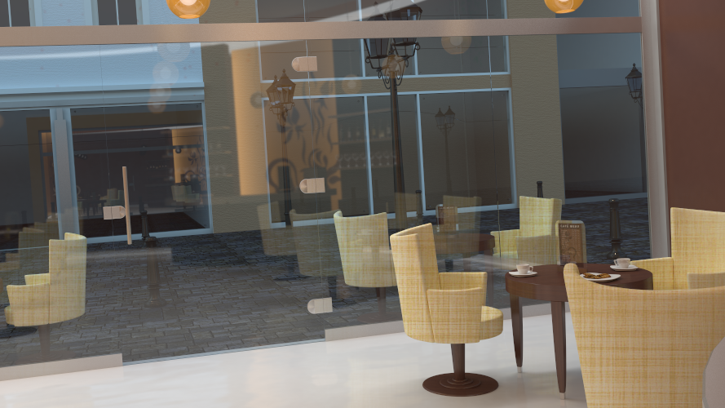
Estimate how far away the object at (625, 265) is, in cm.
459.8
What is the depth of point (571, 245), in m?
4.584
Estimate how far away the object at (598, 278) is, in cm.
432.5
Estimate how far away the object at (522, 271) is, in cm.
462.1
